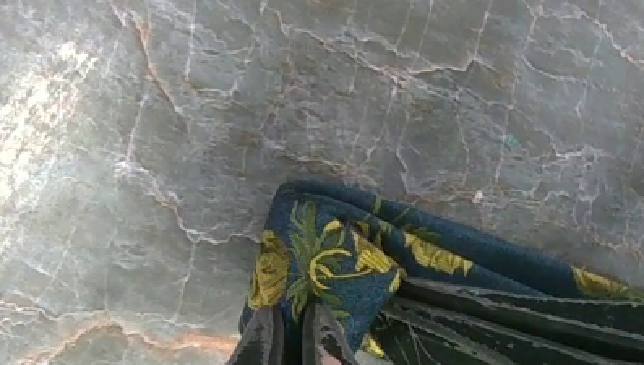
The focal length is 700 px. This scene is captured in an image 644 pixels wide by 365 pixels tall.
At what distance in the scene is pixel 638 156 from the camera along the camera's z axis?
217 mm

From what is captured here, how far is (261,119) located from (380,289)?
0.061 meters

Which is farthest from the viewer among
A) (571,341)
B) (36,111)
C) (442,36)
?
(442,36)

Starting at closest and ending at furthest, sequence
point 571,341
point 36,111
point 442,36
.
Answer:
point 571,341
point 36,111
point 442,36

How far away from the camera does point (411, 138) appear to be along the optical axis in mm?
199

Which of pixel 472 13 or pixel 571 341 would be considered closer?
pixel 571 341

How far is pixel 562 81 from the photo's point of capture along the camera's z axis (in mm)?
209

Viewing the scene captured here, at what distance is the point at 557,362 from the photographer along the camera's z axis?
0.459 ft

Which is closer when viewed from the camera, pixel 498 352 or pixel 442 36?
pixel 498 352

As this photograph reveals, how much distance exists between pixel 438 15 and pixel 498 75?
0.081ft

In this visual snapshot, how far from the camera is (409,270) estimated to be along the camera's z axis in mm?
179

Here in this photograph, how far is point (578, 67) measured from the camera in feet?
0.686

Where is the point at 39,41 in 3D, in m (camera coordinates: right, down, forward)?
(-0.070, -0.035, 0.174)

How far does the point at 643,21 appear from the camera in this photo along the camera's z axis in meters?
0.213

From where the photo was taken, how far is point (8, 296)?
7.00 inches

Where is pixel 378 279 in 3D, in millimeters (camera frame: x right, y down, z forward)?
(12, 21, 152)

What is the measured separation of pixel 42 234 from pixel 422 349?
0.100 meters

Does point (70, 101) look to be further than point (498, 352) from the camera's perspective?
Yes

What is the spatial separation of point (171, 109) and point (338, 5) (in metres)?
0.052

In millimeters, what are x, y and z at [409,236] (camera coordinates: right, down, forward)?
(24, 15, 191)

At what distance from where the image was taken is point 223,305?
0.629 ft

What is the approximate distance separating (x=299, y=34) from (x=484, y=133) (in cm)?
6.0

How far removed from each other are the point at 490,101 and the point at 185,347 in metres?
0.111
